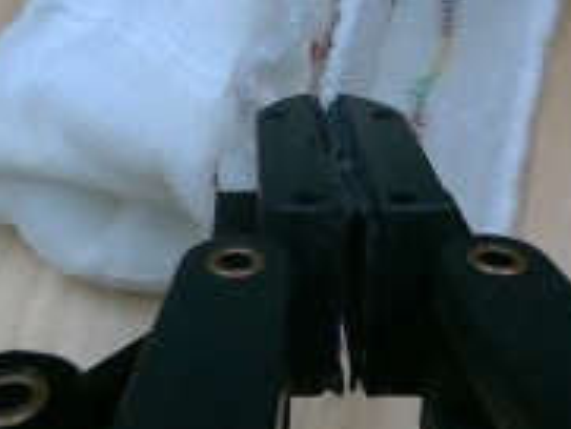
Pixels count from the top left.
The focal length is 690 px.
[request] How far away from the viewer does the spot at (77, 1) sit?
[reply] It's 155 millimetres away.
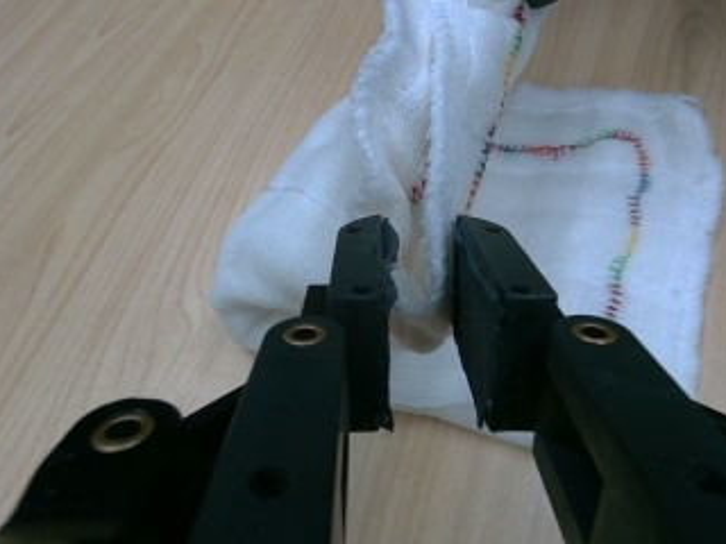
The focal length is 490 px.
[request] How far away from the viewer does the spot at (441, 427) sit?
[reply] It's 155 millimetres away.
